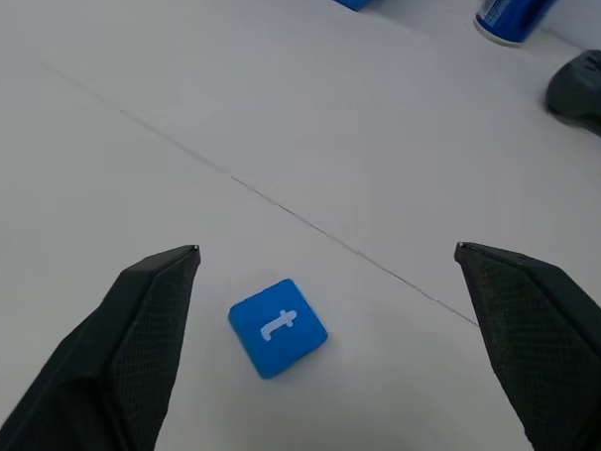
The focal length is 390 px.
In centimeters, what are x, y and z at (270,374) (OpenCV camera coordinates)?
(-1.2, 5.8, 15.3)

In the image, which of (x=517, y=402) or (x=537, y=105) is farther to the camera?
(x=537, y=105)

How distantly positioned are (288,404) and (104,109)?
0.183 meters

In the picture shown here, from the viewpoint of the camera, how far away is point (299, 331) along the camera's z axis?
6.48 inches

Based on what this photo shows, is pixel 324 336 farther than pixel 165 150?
No

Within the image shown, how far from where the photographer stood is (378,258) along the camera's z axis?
0.693 feet

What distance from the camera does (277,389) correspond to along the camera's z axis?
15.8 centimetres

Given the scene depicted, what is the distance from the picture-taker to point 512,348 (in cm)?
8.0

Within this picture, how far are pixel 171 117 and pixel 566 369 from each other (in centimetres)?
21.9

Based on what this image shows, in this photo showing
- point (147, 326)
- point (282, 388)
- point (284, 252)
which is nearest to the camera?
point (147, 326)

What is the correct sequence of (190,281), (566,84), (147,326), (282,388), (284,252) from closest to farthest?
(147,326), (190,281), (282,388), (284,252), (566,84)

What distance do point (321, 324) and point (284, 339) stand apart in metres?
0.017

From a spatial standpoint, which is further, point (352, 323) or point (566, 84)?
point (566, 84)

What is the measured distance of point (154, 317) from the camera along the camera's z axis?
72 mm

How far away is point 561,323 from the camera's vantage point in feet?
0.218

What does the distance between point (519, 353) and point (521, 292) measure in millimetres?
12

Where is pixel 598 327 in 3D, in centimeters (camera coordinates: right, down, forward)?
(4.8, 1.7, 6.4)

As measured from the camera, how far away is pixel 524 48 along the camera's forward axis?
0.429 metres

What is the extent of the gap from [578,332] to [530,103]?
36.5 centimetres

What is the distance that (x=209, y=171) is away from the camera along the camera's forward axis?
0.212 m

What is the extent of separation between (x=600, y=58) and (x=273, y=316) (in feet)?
1.239

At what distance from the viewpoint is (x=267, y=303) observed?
16.8 centimetres

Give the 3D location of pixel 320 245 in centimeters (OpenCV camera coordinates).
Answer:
(1.1, 1.0, 20.6)
